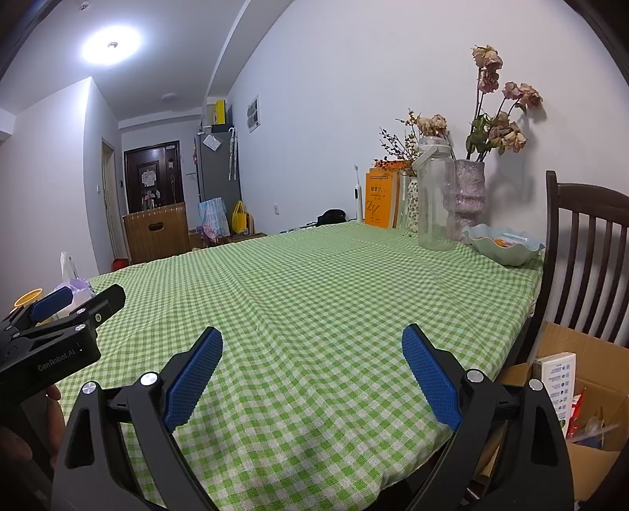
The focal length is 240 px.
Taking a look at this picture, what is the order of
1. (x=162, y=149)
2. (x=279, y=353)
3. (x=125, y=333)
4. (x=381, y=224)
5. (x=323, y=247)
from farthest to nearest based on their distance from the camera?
(x=162, y=149) → (x=381, y=224) → (x=323, y=247) → (x=125, y=333) → (x=279, y=353)

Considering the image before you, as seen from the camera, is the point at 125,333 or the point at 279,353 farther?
the point at 125,333

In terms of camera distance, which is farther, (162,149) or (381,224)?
(162,149)

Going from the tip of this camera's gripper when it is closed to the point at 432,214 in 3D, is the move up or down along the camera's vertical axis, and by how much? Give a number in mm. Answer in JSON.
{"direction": "up", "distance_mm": 149}

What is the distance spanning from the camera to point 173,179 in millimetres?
3847

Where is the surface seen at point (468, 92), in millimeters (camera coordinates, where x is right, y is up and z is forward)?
(498, 538, 518)

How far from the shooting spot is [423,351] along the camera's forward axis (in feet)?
0.29

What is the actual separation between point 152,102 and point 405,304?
442.0cm

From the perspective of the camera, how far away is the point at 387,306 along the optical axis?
330 mm

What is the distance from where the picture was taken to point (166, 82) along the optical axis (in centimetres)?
221.2

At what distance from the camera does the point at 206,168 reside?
8.905 ft

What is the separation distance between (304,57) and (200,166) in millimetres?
2030

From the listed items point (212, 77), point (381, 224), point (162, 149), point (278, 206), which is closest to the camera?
point (381, 224)

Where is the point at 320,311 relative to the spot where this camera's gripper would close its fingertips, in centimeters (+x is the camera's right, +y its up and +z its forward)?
(0.9, -3.7, 20.9)

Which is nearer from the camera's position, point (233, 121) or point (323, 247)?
point (323, 247)

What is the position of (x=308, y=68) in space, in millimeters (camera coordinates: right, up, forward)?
(-31, 1227, 1196)

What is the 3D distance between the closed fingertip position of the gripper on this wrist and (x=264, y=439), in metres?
0.11

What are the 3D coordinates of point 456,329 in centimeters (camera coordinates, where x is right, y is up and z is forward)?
(17.2, -8.4, 24.5)

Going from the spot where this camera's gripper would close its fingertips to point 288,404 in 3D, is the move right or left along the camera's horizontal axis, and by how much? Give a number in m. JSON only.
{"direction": "left", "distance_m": 0.022}

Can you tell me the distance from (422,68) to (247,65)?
94.50 inches

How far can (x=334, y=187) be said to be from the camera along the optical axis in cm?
130.4

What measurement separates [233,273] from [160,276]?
0.21m

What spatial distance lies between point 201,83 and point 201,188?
1.69 meters

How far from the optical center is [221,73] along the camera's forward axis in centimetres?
225.9

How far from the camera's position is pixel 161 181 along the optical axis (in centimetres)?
372.7

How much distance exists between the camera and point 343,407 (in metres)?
0.17

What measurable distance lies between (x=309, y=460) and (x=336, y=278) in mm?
342
